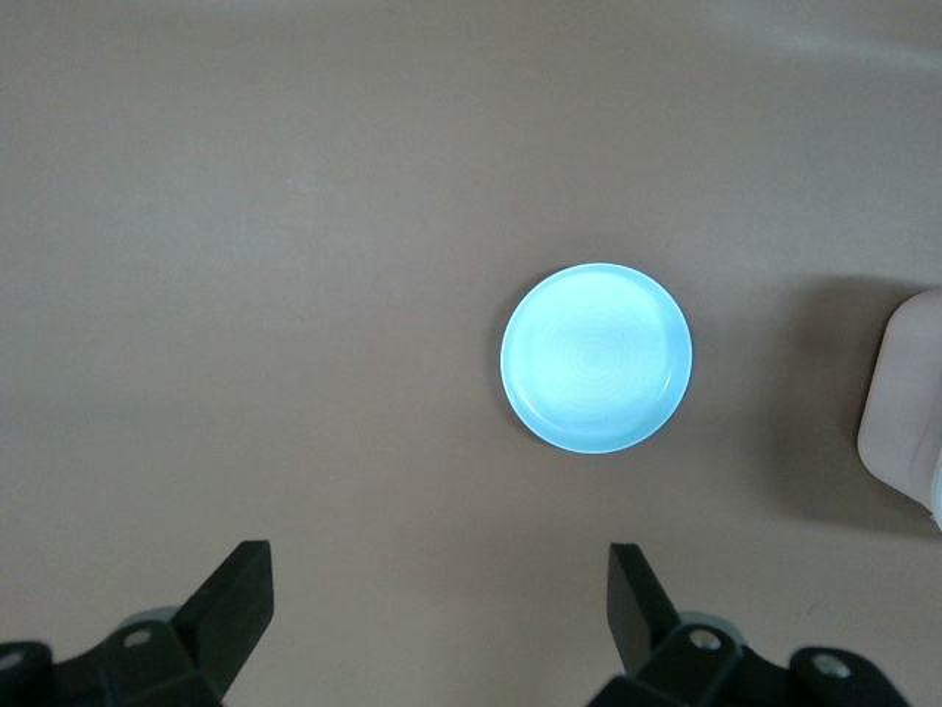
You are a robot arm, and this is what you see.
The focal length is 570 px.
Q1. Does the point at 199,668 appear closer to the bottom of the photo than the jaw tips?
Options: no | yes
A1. yes

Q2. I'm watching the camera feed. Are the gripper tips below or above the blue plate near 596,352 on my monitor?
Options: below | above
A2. below

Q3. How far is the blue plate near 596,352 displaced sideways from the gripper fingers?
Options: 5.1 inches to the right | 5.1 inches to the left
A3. 5.1 inches to the right

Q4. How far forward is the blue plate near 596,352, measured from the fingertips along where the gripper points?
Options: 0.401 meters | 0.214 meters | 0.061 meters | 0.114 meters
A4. 0.401 meters

